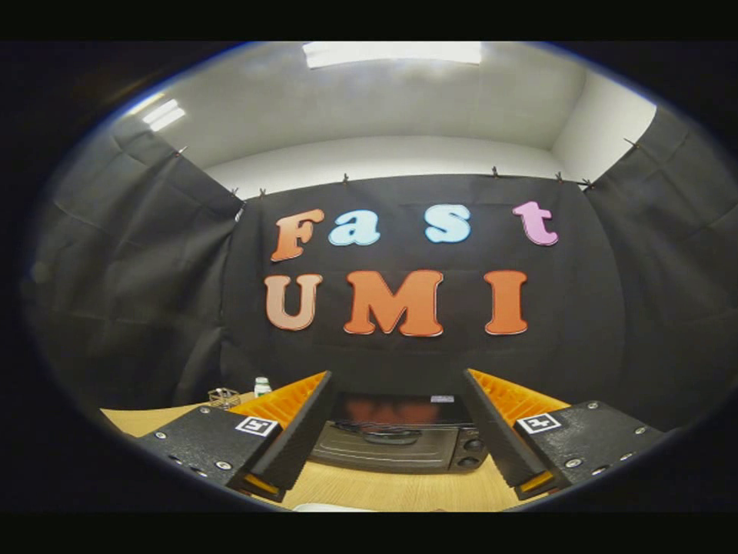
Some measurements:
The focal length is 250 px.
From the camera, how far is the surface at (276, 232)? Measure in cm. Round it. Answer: 115
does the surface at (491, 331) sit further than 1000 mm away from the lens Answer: no
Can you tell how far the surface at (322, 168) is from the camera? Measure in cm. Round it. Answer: 202
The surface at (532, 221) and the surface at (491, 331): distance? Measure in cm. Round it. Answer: 55
